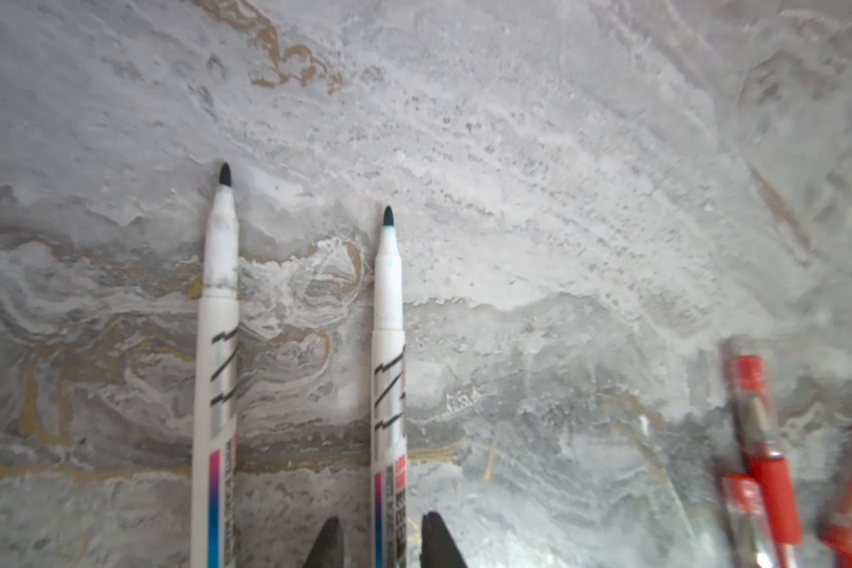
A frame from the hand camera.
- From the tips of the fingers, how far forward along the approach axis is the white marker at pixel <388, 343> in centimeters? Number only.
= 2.7
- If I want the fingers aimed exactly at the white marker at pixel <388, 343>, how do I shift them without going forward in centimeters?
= right by 0.1 / up by 3.8
